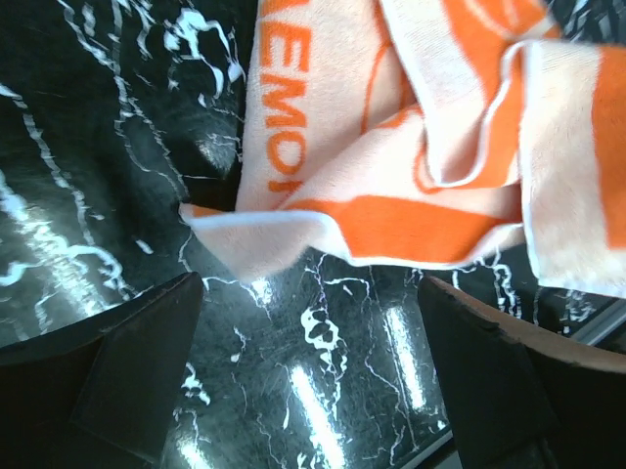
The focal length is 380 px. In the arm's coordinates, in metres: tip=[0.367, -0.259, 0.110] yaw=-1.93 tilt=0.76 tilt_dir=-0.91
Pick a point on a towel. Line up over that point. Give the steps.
Towel: pixel (424, 134)
Going straight down, the gripper lands at: (261, 251)
Gap right in the image ≈ 0.113 m
Gap up in the image ≈ 0.063 m
Image right, in the arm's axes = (cos(yaw), sin(yaw)) = (cos(-1.93), sin(-1.93)) = (-0.352, -0.936)
Image up, in the arm's axes = (-sin(yaw), cos(yaw)) = (0.936, -0.352)
Move = gap right × image right + gap up × image up = 0.113 × (-0.352, -0.936) + 0.063 × (0.936, -0.352) = (0.019, -0.128) m
New position = tip + move = (0.367, -0.259) + (0.019, -0.128) = (0.386, -0.387) m
Length of the move = √(0.019² + (-0.128)²) = 0.129 m
Lined up before the move (within 0.02 m)? 0.129 ≥ 0.02, so no
